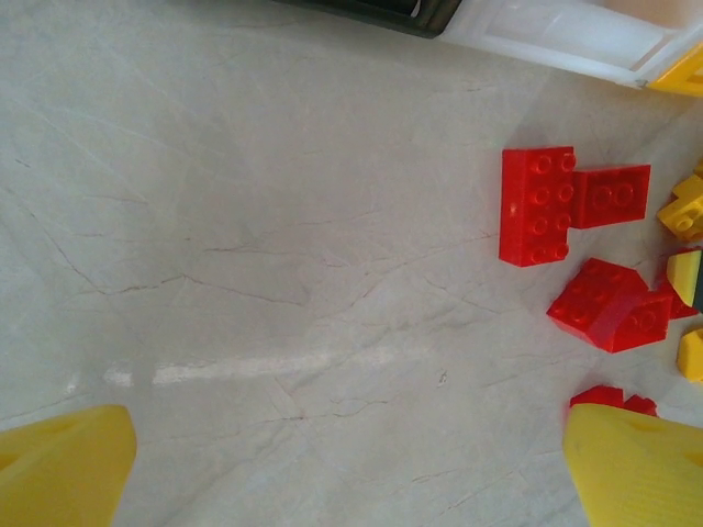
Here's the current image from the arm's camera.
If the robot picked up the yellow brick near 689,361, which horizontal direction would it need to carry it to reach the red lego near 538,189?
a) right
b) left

b) left

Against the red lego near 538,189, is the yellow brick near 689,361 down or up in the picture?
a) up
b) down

b) down

